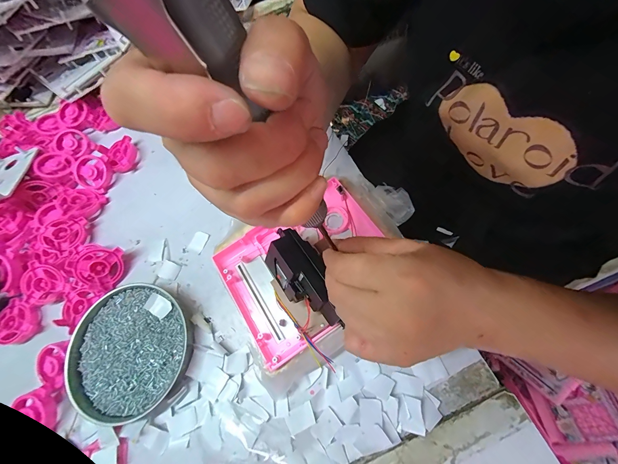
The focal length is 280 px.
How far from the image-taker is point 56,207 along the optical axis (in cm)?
37.5

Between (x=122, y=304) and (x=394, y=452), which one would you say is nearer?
(x=394, y=452)

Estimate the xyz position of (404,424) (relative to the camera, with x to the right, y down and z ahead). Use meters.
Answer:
(0.088, 0.176, 0.252)

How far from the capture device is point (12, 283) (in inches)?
13.50

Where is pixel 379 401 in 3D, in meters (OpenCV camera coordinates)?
(0.067, 0.160, 0.261)

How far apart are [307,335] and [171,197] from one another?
0.907ft

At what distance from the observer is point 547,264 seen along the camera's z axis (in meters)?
0.314

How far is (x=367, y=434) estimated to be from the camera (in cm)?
25.1

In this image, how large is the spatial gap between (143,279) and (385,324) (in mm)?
309

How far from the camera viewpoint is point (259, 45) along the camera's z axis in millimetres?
85

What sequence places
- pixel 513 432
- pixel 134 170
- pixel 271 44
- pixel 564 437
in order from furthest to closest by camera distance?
1. pixel 564 437
2. pixel 134 170
3. pixel 513 432
4. pixel 271 44

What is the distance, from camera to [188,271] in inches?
13.53

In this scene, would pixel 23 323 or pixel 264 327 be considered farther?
pixel 23 323

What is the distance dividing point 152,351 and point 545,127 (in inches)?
16.11

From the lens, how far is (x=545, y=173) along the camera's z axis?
0.199 metres

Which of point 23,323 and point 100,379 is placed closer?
point 100,379

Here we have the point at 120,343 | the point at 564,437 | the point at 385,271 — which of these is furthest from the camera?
the point at 564,437

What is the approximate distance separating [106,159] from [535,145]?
49.6 cm

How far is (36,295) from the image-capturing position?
34.2 centimetres

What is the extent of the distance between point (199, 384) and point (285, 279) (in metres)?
0.154

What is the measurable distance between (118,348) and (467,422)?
362mm

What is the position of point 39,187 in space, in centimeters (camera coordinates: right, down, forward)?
(-37.6, -6.2, 38.5)

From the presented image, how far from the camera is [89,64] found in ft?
1.444
